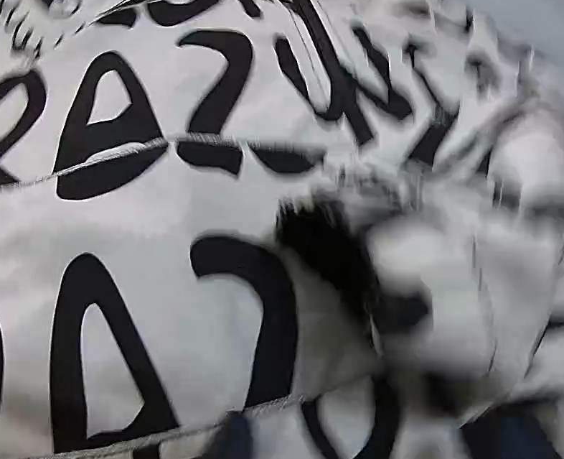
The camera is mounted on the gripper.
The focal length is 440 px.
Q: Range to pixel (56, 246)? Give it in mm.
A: About 143 mm from the camera.
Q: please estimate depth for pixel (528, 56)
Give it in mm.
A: Around 387 mm.
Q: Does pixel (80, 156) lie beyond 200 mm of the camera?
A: no
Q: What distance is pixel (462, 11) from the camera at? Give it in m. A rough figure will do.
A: Maybe 0.39 m.
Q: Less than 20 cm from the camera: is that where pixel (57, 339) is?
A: yes
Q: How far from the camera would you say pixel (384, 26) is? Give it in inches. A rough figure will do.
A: Estimated at 12 in.
